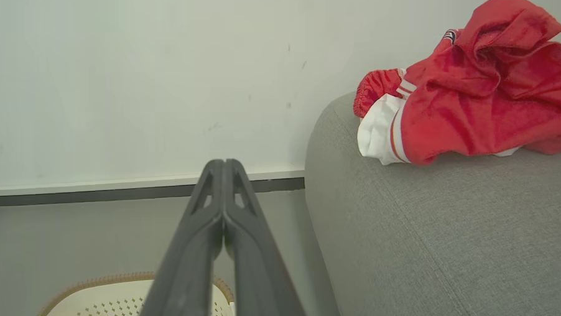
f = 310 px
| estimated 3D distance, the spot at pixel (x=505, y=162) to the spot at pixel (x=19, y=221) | 105.7 centimeters. |
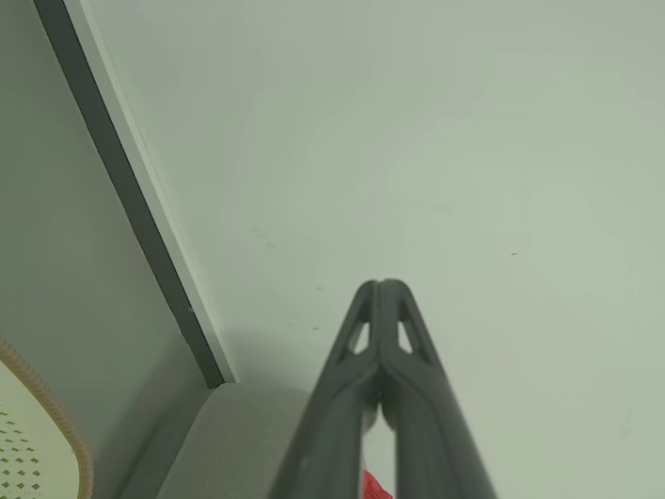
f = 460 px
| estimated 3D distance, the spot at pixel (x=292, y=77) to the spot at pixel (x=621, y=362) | 69.3 centimeters. |
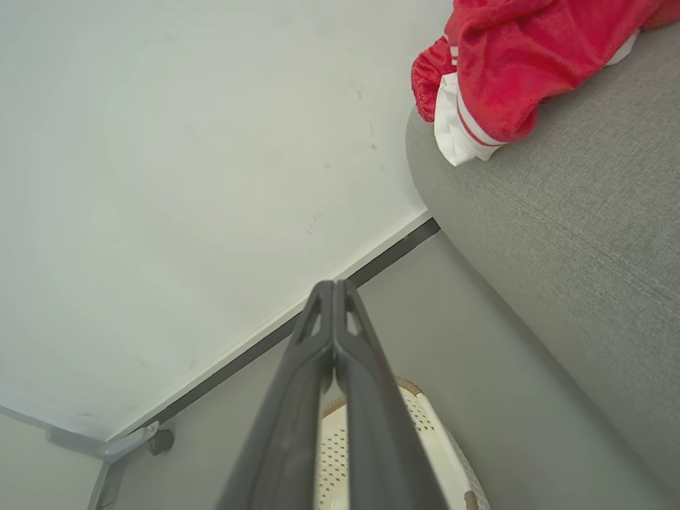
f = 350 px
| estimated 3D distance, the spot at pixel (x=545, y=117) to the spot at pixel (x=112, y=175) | 65.2 centimeters. |
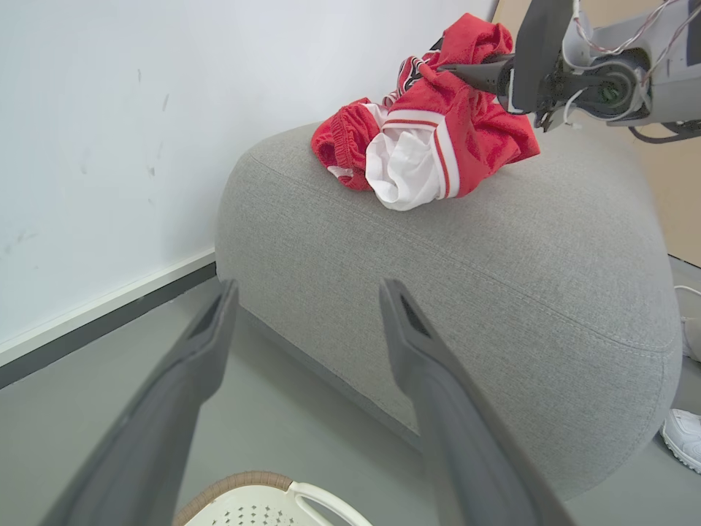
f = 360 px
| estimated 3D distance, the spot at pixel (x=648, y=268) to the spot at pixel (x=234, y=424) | 53.7 centimeters. |
